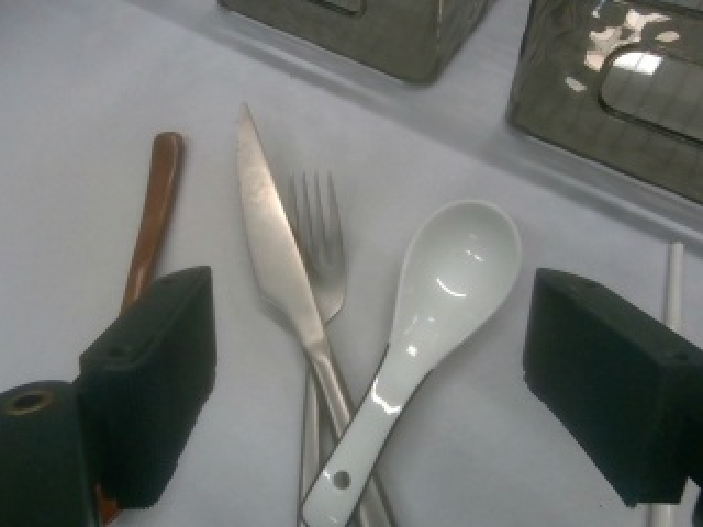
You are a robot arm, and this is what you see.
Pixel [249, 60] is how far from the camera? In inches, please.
10.4

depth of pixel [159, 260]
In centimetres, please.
21.9

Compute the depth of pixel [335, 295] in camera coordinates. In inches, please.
7.9

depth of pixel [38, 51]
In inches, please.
11.4

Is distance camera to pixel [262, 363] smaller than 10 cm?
no

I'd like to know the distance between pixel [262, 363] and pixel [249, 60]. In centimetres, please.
17.2

